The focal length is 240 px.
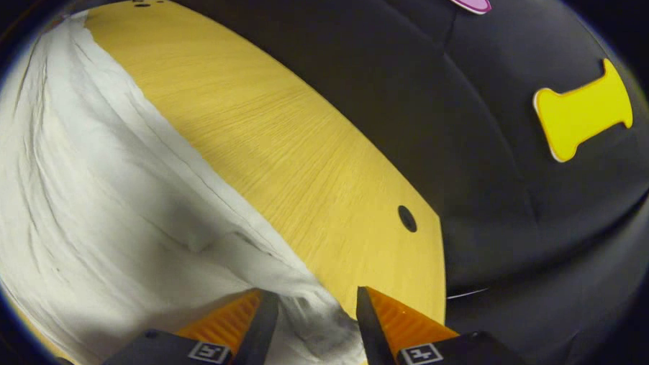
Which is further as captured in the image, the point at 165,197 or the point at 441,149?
the point at 441,149

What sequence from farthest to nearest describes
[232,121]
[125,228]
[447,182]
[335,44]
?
[447,182]
[335,44]
[232,121]
[125,228]

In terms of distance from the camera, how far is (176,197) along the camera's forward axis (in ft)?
0.441

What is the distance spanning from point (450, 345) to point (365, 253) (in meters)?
0.186

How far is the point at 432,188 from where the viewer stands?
17.59 inches

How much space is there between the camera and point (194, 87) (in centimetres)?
20.8

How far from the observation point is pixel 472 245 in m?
0.448

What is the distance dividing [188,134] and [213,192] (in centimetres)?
6.8

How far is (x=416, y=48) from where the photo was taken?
0.882 ft

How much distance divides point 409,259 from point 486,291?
1.116ft

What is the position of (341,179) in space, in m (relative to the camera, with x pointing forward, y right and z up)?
(0.290, 0.021, 0.004)

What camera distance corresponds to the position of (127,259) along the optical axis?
3.48 inches

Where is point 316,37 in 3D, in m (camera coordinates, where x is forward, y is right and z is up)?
(0.318, -0.011, 0.280)

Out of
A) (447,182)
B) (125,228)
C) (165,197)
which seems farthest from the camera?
(447,182)

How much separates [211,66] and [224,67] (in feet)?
0.079

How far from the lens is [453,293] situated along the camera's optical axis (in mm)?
449

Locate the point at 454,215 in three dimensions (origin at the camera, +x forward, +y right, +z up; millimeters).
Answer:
(469, 302, -84)

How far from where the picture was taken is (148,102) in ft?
0.491

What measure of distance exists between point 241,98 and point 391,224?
27.5 centimetres

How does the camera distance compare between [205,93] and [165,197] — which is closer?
[165,197]

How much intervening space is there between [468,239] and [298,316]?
48.3 cm

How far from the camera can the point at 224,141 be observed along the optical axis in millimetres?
197

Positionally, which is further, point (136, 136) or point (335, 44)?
point (335, 44)
